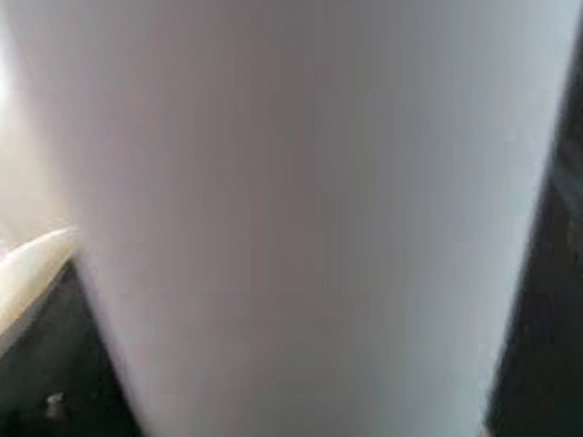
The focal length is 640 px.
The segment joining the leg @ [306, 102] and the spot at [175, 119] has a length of 1 cm.
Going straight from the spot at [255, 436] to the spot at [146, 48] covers 4 cm.
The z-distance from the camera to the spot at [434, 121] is 6 cm.
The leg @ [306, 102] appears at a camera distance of 5 cm.
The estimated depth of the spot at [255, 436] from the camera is 6 cm.
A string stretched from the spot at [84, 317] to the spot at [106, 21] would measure 3 cm.
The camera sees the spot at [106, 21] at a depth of 5 cm.
